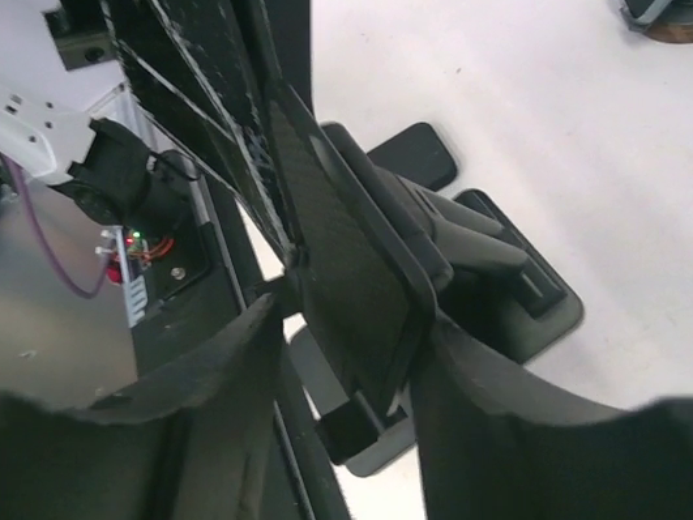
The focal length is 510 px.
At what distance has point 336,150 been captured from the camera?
0.117 meters

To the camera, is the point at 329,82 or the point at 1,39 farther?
the point at 1,39

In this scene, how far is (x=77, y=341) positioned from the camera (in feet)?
1.914

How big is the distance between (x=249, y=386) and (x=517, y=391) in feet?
0.181

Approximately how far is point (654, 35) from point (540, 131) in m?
0.123

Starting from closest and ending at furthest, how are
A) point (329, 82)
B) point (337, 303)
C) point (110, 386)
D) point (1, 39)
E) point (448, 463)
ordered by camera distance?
point (448, 463) < point (337, 303) < point (110, 386) < point (329, 82) < point (1, 39)

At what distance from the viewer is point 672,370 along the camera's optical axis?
33.2 centimetres

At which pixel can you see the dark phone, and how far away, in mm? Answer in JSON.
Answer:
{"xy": [353, 254], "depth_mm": 116}

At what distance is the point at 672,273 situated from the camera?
35.4 cm

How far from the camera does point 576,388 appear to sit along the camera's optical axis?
1.156 feet

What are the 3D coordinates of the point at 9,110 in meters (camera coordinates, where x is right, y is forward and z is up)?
(-0.272, 0.404, 0.120)

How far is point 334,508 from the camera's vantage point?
391mm

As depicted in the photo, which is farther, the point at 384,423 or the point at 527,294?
the point at 527,294

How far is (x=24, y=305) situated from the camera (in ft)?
2.136

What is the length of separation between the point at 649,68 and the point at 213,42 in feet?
1.413

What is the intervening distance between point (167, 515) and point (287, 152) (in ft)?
0.271

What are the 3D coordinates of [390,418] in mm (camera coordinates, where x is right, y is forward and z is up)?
(14, 159, -49)

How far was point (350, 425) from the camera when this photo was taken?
16.0cm
